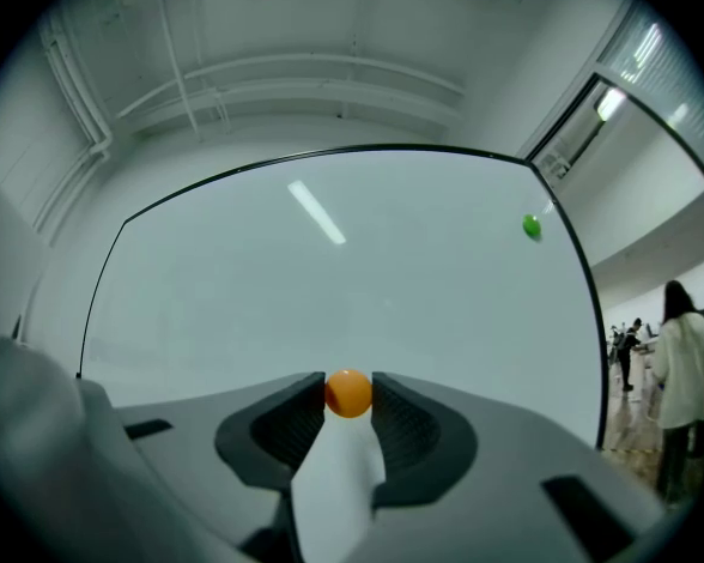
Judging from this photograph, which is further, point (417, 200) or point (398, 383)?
point (417, 200)

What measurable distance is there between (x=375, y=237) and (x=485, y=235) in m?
0.129

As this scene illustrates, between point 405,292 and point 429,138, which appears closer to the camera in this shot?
point 405,292

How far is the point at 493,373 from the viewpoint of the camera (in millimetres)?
128

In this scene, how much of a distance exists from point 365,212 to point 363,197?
2.7 cm

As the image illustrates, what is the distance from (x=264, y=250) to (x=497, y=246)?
273mm

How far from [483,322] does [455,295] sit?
0.122ft

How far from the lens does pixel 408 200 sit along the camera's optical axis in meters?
0.206

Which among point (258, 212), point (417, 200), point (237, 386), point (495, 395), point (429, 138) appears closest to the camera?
point (495, 395)

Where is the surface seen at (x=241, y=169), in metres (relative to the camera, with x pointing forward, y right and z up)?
(0.288, -0.218, 0.221)

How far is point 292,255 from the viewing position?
0.643 ft

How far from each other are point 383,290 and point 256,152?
163.0cm

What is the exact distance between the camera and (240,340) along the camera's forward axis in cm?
16.6

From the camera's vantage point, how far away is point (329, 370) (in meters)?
0.149

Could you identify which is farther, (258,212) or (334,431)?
(258,212)

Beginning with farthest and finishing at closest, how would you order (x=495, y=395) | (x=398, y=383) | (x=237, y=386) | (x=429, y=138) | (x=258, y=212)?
(x=429, y=138), (x=258, y=212), (x=237, y=386), (x=495, y=395), (x=398, y=383)

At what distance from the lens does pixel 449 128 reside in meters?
1.352

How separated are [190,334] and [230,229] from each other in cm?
15.3

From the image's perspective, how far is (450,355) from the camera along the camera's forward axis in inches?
5.55

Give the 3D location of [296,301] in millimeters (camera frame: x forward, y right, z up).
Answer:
(176, -56, -20)

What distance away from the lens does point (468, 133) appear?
111.7 cm

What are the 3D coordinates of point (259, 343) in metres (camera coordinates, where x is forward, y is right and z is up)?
(0.164, -0.092, -0.062)

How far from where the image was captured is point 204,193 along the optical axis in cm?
28.1
